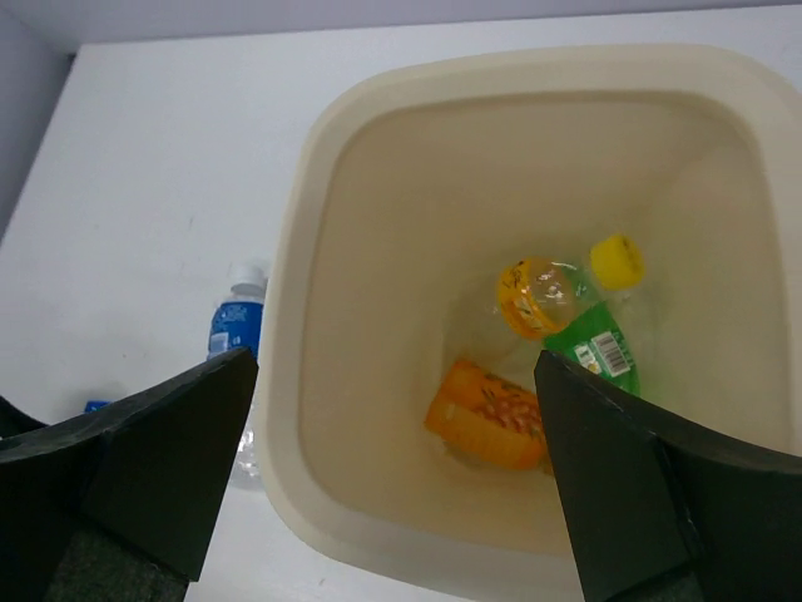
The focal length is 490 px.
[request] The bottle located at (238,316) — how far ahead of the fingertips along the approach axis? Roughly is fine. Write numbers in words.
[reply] Twenty centimetres.
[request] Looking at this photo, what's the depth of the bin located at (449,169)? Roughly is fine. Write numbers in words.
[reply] Twenty-six centimetres.
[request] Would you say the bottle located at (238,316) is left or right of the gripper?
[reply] Left.
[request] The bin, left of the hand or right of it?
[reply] Right.
